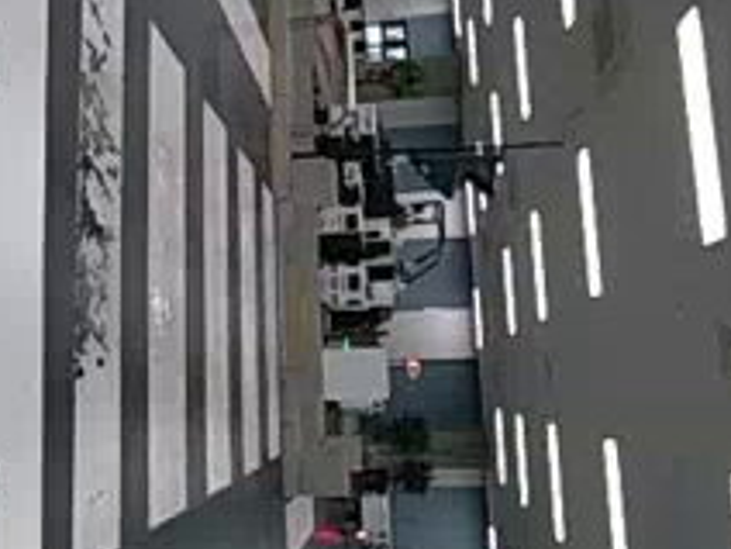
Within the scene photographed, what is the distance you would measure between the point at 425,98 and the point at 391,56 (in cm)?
98.6

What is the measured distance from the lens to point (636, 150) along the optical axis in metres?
5.393

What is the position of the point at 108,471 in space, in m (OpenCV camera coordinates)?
(-0.927, 0.711, 2.602)

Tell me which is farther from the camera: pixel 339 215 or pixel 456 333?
pixel 456 333

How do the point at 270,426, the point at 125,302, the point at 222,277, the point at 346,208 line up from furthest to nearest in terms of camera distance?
the point at 346,208 → the point at 270,426 → the point at 222,277 → the point at 125,302

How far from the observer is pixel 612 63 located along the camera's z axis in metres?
5.814

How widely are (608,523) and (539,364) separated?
9.195 ft

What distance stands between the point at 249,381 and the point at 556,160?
4.197m

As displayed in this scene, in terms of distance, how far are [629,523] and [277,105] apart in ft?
14.662

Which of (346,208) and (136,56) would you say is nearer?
(136,56)

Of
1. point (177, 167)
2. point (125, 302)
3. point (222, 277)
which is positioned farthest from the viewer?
point (222, 277)

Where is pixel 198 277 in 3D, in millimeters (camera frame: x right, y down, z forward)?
(-910, 18, 3965)

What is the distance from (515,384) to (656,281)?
606.4cm

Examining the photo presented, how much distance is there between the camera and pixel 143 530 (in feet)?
9.604

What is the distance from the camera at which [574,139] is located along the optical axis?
7.034 m

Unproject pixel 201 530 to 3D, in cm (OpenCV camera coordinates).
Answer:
(-84.9, 131.5, 378.2)

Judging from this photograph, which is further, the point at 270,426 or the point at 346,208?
the point at 346,208

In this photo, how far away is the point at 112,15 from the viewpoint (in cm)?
282.9

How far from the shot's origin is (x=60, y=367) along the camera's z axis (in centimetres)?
225.4

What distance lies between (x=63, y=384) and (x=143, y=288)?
2.771ft

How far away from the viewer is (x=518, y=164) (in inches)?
387.72

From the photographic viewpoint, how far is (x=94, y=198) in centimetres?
259.0

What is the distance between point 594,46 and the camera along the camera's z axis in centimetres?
627.4
